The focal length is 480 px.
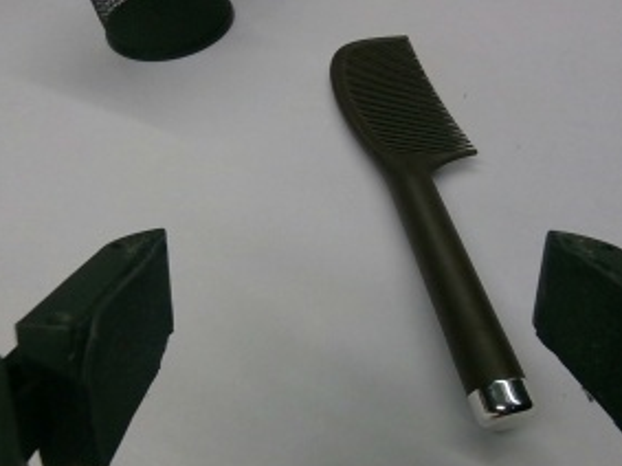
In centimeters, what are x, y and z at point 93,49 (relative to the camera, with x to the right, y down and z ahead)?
(-13.7, -11.6, 29.8)

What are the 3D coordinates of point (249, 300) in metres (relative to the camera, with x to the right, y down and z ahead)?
(-0.024, 0.026, 0.187)

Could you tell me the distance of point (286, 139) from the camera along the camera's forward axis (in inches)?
9.36

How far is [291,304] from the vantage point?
18.4 cm

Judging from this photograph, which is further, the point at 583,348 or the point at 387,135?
the point at 387,135

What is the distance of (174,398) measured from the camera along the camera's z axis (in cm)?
16.6

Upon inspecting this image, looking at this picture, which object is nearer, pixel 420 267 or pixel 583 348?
pixel 583 348

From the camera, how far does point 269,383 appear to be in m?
0.167

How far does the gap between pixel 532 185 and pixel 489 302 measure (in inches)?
2.95

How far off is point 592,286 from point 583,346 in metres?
0.012

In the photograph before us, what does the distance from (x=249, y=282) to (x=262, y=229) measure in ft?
0.085

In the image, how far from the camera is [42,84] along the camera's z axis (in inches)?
11.01

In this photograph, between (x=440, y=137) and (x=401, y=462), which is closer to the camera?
(x=401, y=462)

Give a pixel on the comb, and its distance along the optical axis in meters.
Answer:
(425, 212), 0.187 meters

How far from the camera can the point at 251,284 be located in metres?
0.191

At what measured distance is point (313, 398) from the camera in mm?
163

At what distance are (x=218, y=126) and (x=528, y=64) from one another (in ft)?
0.561

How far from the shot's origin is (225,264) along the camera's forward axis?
19.7 cm

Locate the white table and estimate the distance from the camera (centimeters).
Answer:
(616, 95), 23.9 centimeters
